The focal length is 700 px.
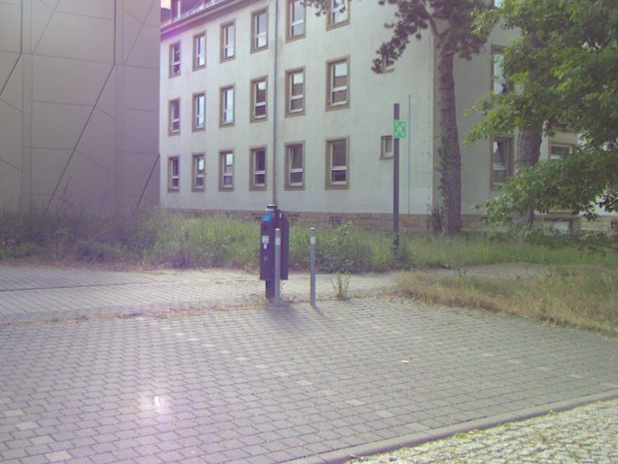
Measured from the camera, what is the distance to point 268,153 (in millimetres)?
35423

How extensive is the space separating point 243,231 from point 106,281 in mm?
5872

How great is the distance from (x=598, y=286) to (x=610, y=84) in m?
3.18

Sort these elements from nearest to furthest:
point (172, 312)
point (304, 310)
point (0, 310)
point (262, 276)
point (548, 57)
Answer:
point (0, 310)
point (172, 312)
point (304, 310)
point (262, 276)
point (548, 57)

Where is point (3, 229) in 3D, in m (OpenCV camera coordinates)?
(-6.68, -0.01, 14.50)

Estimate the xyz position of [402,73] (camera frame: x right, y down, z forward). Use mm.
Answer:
(3612, -6078, 28762)

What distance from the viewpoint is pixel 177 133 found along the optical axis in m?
42.4

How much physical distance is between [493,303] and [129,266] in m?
6.43

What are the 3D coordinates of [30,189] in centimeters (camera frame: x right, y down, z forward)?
(-745, -107, 1774)

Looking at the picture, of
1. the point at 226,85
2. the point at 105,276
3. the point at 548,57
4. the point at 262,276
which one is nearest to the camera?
the point at 262,276

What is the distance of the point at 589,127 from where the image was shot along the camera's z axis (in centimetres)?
1154

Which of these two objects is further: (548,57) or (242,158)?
(242,158)

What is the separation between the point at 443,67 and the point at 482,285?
13347 millimetres

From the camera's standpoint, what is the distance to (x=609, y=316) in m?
10.0

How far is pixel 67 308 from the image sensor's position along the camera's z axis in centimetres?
874

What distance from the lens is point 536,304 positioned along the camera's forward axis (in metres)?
10.5

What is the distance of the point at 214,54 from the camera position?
38913 mm

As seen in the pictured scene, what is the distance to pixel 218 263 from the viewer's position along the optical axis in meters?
14.2

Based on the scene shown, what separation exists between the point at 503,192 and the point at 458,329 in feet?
15.4

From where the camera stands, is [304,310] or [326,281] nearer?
[304,310]

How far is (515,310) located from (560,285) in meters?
1.99

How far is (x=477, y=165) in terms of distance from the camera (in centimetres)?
2987

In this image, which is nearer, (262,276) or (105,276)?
(262,276)
